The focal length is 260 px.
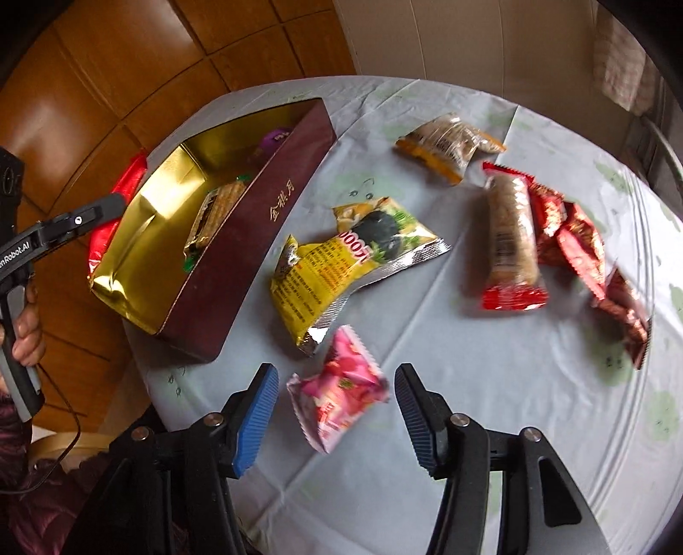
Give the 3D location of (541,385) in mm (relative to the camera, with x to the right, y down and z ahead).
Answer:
(118, 50, 110)

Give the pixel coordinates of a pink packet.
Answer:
(337,399)

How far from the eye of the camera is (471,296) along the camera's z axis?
0.473 ft

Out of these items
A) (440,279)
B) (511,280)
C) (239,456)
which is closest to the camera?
(239,456)

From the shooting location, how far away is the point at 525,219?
128mm

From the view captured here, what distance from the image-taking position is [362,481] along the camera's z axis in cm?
11.5

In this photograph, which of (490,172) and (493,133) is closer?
(490,172)

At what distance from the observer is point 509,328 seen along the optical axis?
0.13m

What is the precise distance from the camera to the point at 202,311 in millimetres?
151

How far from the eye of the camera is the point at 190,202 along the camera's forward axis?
29.6cm

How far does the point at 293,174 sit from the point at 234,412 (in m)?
0.19

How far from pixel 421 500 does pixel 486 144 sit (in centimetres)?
27.2

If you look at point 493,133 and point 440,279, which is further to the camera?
point 493,133

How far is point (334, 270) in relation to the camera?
14.5 centimetres

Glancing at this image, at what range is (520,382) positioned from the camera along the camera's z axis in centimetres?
11.5

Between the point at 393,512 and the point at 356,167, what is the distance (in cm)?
26.1

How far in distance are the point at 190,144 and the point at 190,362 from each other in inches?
13.95

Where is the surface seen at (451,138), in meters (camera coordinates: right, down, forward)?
(0.096, -0.132, 0.173)
